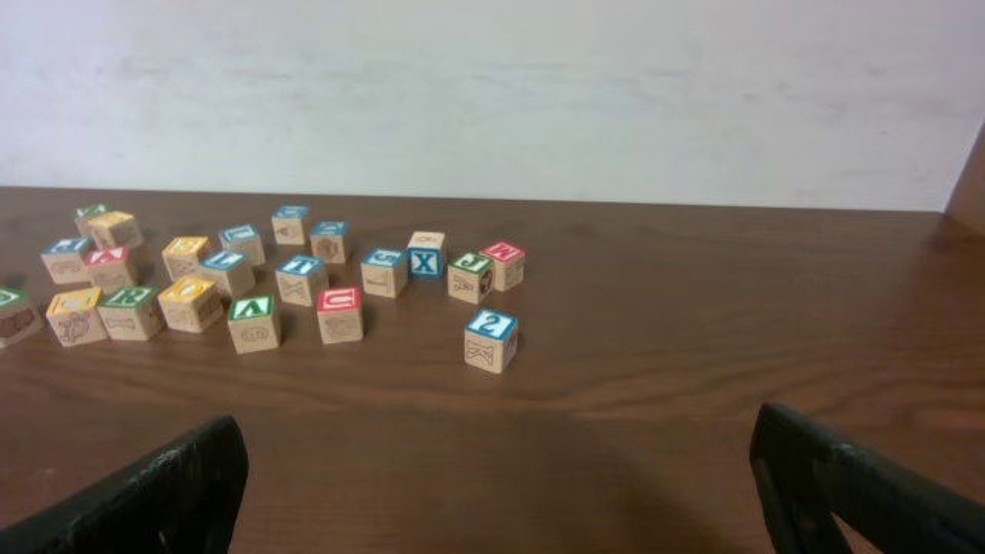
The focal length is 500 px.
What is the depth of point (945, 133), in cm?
57.4
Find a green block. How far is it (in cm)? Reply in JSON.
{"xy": [254, 307], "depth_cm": 36.3}
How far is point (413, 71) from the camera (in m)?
0.548
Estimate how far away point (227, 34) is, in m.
0.532
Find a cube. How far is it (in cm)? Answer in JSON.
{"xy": [490, 330], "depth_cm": 34.5}
